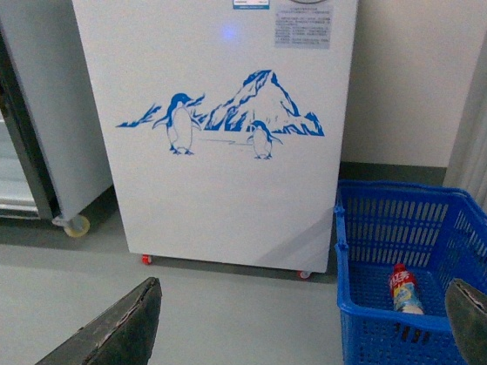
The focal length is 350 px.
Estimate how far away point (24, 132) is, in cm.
76.2
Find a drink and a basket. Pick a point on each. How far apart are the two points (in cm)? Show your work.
Drink: at (404, 289), depth ≈ 78.1 cm
Basket: at (411, 357), depth ≈ 58.8 cm
Offset in the image plane ≈ 9.6 cm
Depth offset = 78.1 - 58.8 = 19.3 cm
Straight-line distance = √(offset in the image plane² + depth offset²) = √(9.6² + 19.3²) = 21.6 cm
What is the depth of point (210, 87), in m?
0.672
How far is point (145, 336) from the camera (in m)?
0.089
